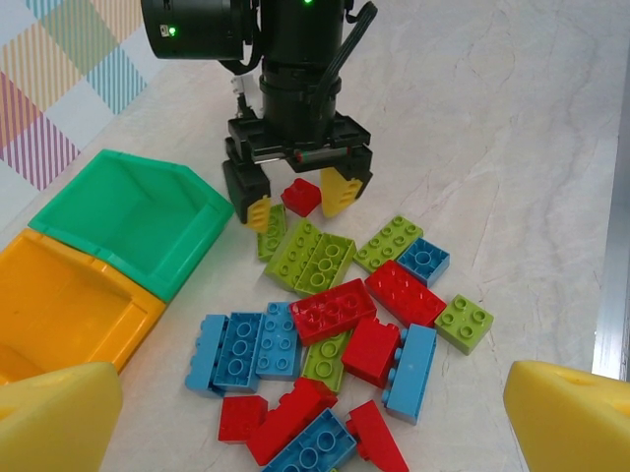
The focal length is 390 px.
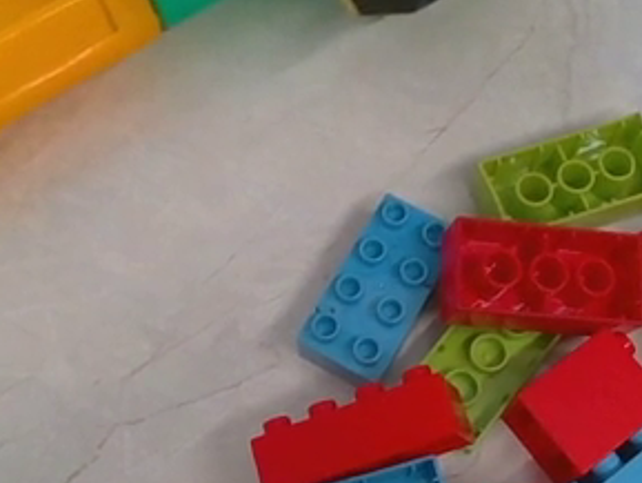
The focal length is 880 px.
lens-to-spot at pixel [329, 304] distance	29.7 centimeters
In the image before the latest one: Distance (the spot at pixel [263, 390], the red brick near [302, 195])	19.7 centimeters
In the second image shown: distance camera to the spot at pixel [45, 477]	29.5 centimeters
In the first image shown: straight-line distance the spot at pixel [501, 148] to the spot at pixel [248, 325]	31.4 centimeters
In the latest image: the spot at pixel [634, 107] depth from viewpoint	34.8 centimeters
